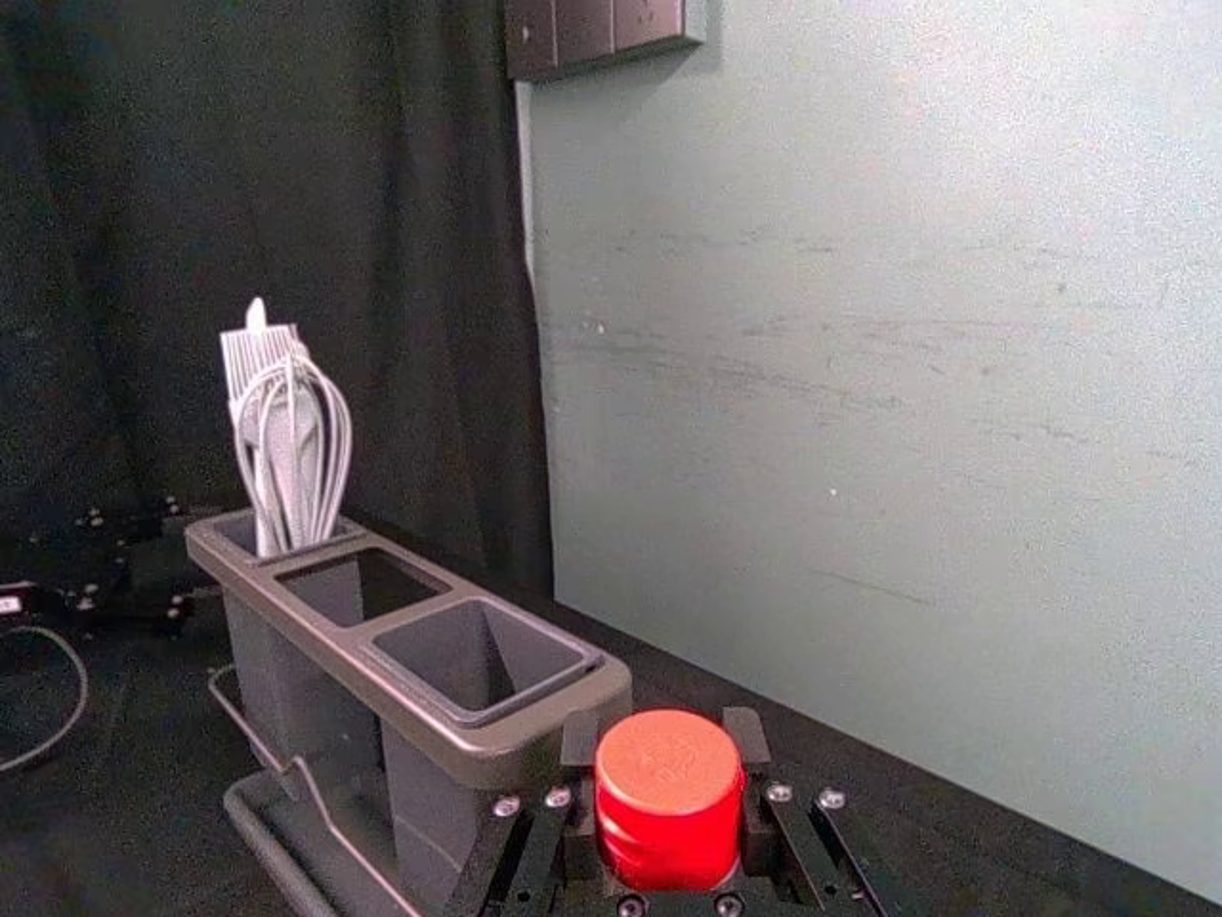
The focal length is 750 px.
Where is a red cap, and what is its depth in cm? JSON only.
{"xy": [669, 784], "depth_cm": 13.0}
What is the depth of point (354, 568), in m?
0.309
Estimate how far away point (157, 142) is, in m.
0.755
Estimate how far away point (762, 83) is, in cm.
70.3
